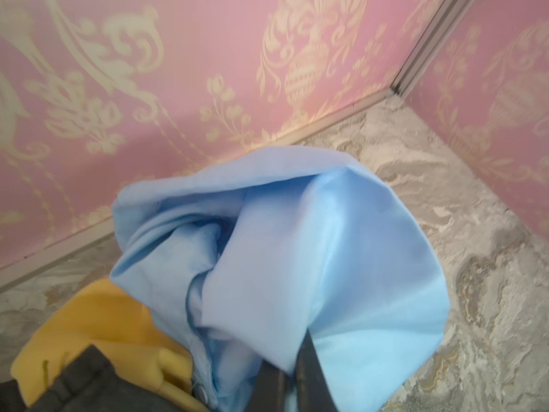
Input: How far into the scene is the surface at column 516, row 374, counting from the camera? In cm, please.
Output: Close to 30.3 cm.
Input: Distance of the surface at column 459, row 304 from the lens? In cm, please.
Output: Roughly 33.6 cm from the viewpoint.
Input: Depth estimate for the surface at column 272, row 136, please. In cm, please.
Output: Somewhere near 42.9 cm.
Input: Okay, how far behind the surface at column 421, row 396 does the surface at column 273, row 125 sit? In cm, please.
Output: The surface at column 273, row 125 is farther by 12.0 cm.
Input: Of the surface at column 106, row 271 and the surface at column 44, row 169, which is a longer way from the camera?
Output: The surface at column 106, row 271, I'd say.
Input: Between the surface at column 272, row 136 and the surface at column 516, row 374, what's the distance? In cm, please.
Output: About 50.3 cm.
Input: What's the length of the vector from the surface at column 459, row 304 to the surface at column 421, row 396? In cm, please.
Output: About 14.0 cm apart.
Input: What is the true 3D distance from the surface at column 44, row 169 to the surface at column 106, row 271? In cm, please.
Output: My estimate is 13.0 cm.
